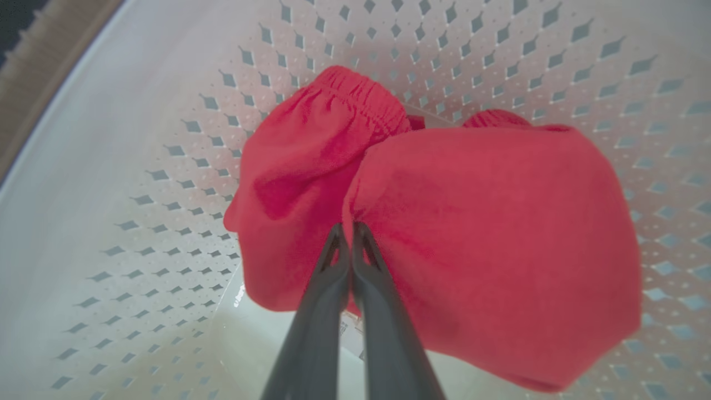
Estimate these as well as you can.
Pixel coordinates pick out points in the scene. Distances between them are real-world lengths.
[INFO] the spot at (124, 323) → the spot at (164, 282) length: 2.9 centimetres
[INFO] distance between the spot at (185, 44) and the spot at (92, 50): 3.0 centimetres
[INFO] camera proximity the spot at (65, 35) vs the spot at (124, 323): The spot at (65, 35)
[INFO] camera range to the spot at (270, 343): 21.3 centimetres
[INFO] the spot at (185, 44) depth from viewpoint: 10.2 centimetres
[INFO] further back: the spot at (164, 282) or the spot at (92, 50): The spot at (164, 282)
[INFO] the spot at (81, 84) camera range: 8.4 centimetres
